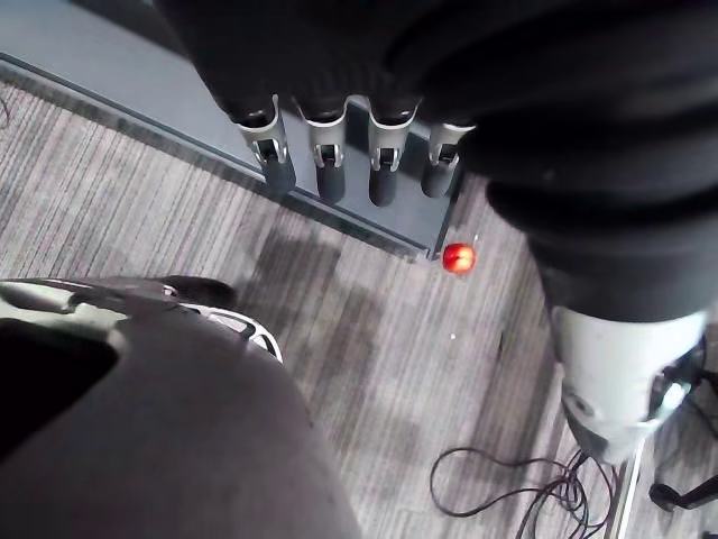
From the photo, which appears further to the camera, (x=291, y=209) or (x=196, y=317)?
(x=291, y=209)

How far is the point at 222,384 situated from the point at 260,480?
44 mm

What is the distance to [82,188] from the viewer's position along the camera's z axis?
0.515 meters

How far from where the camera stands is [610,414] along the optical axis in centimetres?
10.1

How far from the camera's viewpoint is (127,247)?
533 mm

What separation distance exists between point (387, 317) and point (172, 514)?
1.902ft

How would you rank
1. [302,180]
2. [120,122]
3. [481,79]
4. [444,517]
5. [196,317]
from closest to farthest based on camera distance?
1. [481,79]
2. [196,317]
3. [302,180]
4. [120,122]
5. [444,517]

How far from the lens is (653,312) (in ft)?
0.241

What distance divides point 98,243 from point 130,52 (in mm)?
273

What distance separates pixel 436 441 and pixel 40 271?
2.402 feet

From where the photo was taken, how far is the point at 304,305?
0.615 metres

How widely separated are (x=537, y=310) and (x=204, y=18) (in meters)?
0.821

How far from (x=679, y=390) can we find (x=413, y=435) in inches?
25.65

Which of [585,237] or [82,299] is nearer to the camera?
[585,237]

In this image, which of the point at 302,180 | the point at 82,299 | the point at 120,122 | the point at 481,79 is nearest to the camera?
the point at 481,79

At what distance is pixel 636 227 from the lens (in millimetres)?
60

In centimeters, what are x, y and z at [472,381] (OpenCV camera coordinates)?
(21.6, 21.3, 71.6)

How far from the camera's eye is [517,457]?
0.752 m

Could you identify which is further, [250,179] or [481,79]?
[250,179]

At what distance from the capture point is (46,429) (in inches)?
3.81

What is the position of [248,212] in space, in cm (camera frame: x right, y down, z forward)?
(-20.7, -11.4, 58.5)

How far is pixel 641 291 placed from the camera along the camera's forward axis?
70mm

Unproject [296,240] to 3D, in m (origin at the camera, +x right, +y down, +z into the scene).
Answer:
(-0.130, -0.069, 0.609)
